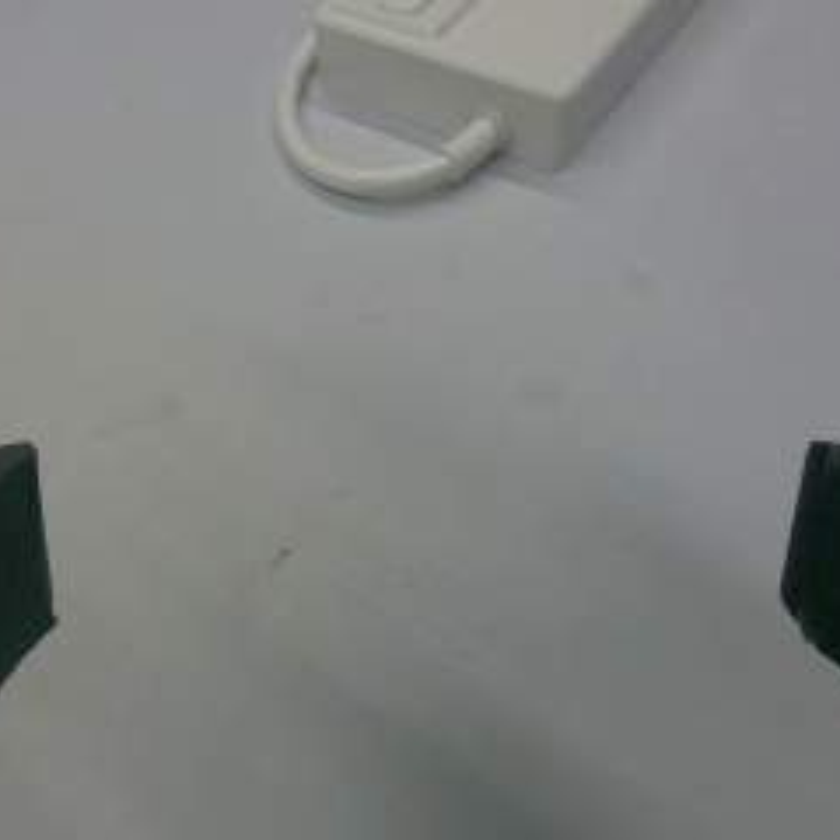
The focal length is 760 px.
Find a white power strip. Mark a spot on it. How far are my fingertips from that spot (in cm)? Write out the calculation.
Where the fingertips would meet: at (401, 477), depth ≈ 11.2 cm
White power strip: at (505, 75), depth ≈ 20.1 cm
Ahead = object depth − fingertip depth = 20.1 − 11.2 = 8.9 cm
Right of the fingertips ≈ 3.5 cm
Down from the fingertips ≈ -10.1 cm
Distance = √(ahead² + right² + down²) = √(8.9² + 3.5² + (-10.1)²) = 13.9 cm
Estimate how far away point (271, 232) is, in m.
0.214
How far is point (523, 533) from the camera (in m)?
0.159
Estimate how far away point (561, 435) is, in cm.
16.9
